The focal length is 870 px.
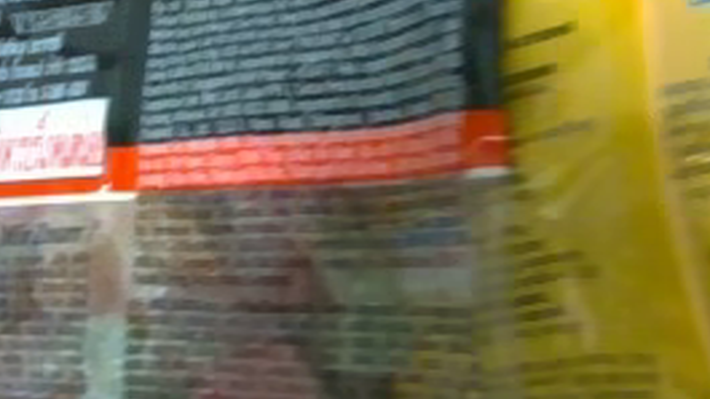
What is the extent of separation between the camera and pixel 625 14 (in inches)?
3.85

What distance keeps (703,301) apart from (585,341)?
0.045 feet

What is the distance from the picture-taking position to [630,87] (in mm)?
97

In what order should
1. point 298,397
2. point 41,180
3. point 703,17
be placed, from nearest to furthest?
1. point 703,17
2. point 298,397
3. point 41,180

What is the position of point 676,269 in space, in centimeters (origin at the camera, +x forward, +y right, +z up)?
(9.5, 3.5, -0.8)

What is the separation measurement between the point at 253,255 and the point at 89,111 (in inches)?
1.47

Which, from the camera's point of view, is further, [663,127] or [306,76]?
[306,76]

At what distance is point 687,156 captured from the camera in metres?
0.094

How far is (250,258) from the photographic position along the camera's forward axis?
4.67 inches

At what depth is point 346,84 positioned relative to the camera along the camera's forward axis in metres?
0.114

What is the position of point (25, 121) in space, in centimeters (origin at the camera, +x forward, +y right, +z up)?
(13.9, -5.2, 1.2)

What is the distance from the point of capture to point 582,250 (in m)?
0.100

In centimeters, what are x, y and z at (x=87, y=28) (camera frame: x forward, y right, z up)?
(13.7, -4.2, 2.7)

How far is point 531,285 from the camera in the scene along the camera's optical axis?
4.02 inches

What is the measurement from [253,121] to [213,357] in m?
0.033

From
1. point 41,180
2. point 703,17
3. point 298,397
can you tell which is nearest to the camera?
point 703,17

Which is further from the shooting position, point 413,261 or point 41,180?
point 41,180

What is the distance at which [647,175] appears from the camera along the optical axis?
0.096 m

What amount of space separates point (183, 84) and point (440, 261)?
47 mm

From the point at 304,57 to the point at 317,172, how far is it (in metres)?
0.016

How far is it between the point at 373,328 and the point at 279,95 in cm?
3.4

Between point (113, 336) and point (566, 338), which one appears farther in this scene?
point (113, 336)

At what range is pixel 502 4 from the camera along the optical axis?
105 millimetres
